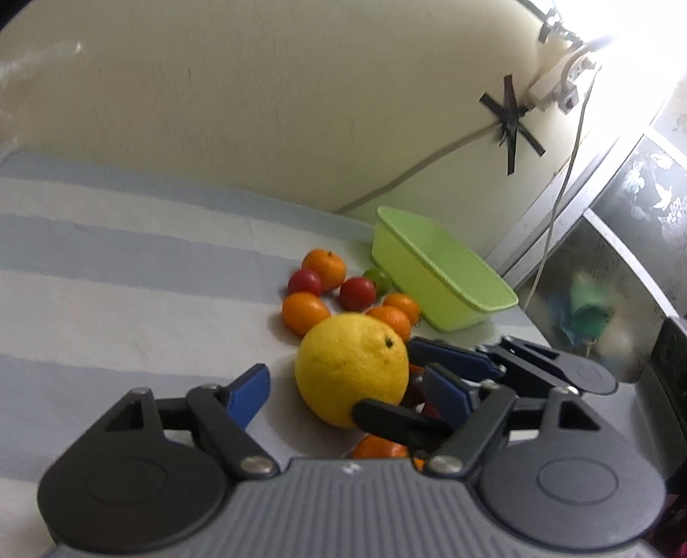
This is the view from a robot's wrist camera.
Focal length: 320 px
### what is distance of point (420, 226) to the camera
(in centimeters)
Its depth is about 41.7 centimeters.

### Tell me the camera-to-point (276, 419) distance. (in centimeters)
15.4 centimeters.

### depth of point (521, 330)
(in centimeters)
I'd say 45.6 centimeters.

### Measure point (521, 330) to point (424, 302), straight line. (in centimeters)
My estimate is 25.4 centimeters.

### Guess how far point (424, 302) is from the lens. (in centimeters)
It's 30.8 centimeters away.

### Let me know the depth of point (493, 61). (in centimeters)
Estimated at 30.5 centimeters.

